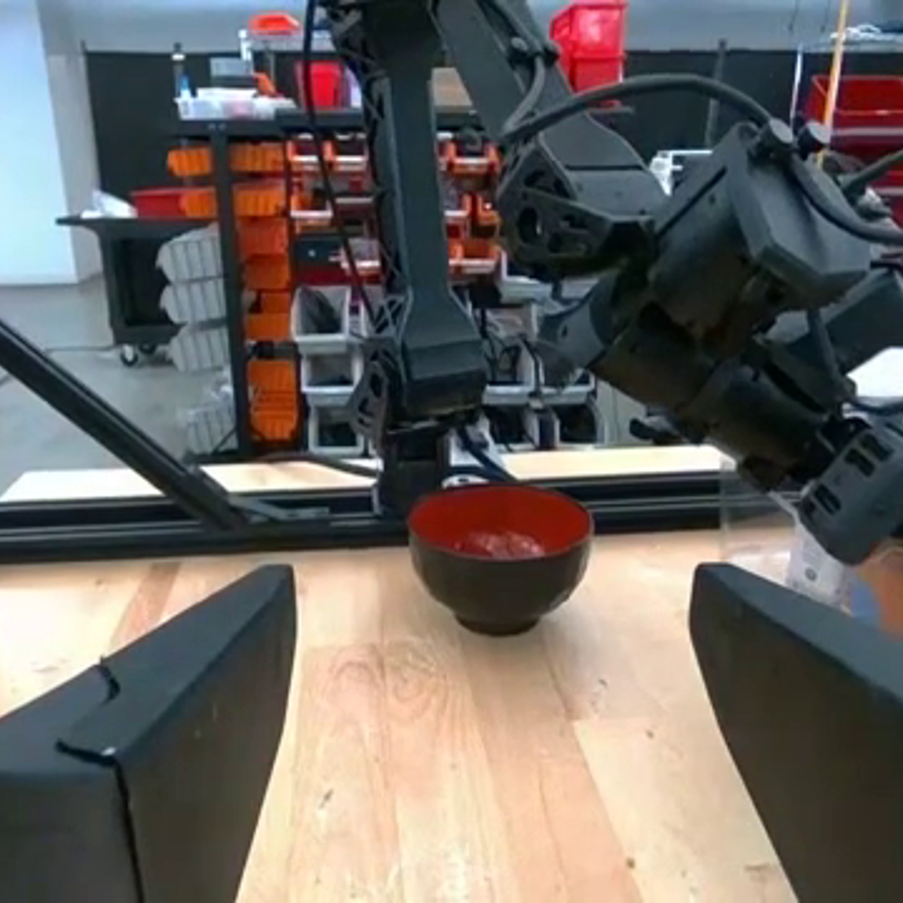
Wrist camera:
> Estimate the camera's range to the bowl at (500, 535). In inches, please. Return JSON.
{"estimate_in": 21.3}
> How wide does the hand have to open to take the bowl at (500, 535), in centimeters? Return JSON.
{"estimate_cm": 10.1}
